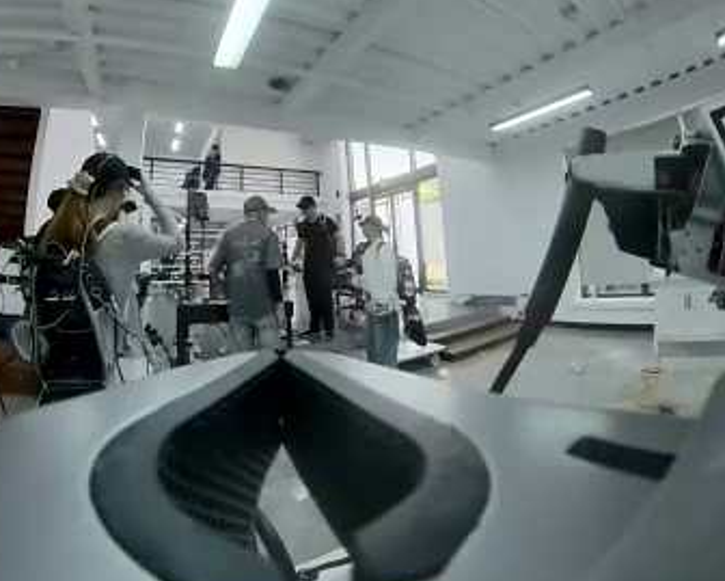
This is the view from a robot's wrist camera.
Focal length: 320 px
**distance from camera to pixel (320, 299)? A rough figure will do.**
152 inches

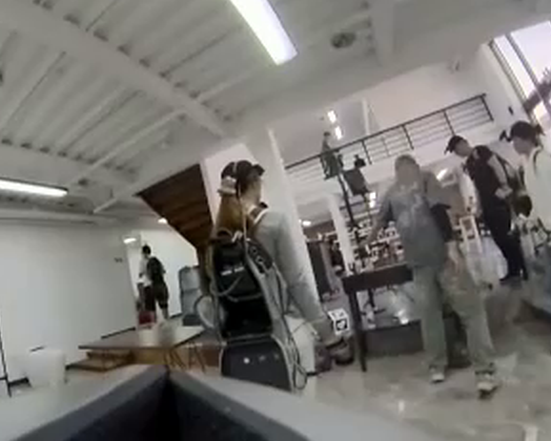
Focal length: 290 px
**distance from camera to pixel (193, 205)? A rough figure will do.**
185 inches

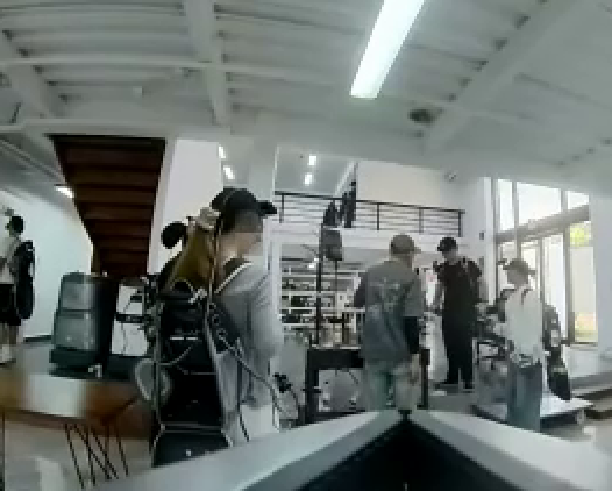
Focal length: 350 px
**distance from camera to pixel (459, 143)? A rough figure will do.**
133 inches

